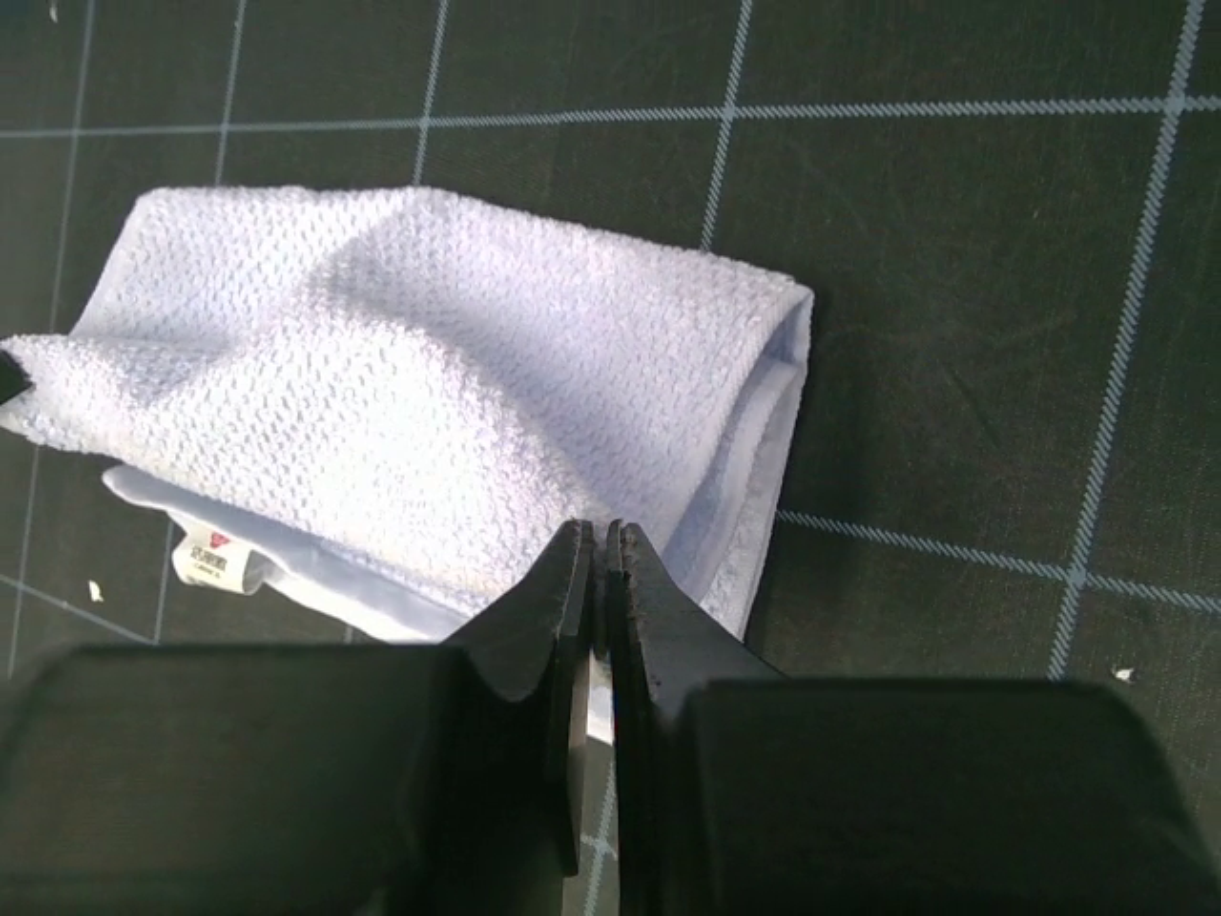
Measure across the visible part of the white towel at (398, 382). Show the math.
Actual span ~ 14.4 cm
Edge pixels: (343, 616), (443, 191)
Apparent span = sqrt((443 - 343)**2 + (616 - 191)**2) = 437 px
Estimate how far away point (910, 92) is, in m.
0.19
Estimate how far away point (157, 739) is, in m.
0.03
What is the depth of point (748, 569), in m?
0.19
